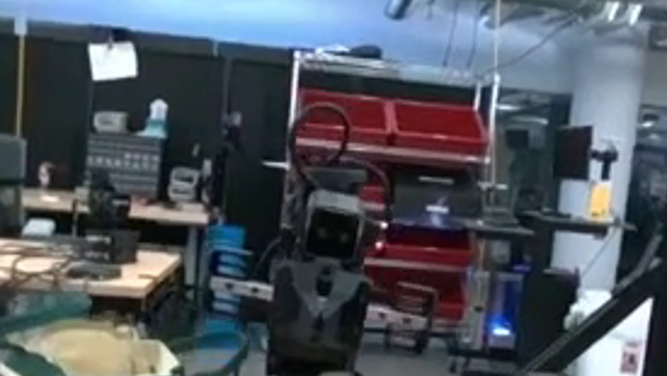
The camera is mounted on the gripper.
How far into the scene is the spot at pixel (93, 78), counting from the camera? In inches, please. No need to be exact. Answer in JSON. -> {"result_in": 200}
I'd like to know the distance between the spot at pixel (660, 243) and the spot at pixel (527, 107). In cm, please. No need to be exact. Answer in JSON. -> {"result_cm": 448}
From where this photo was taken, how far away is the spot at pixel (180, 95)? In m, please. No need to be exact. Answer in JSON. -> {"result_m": 5.05}
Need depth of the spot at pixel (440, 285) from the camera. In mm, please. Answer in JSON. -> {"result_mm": 4696}
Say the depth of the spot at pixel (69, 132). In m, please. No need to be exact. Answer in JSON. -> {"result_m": 5.05}
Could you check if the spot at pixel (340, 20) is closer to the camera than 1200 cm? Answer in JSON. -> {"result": true}
